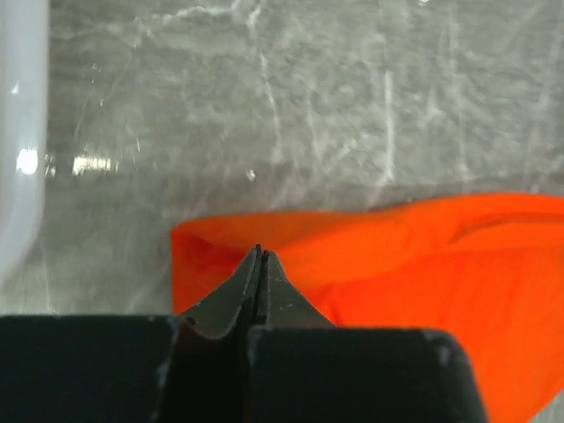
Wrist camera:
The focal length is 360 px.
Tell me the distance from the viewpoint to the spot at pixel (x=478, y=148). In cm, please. Roughly 41.0 cm from the viewpoint.
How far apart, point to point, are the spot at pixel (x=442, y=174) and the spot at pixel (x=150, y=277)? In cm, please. That's roughly 31.1 cm.
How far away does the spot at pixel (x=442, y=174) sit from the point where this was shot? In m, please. 0.383 m, roughly.
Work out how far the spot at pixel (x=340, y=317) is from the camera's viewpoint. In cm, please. Somewhere near 33.3 cm.
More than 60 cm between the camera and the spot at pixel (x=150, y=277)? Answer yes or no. No
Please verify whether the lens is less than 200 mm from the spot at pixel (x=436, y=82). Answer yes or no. No
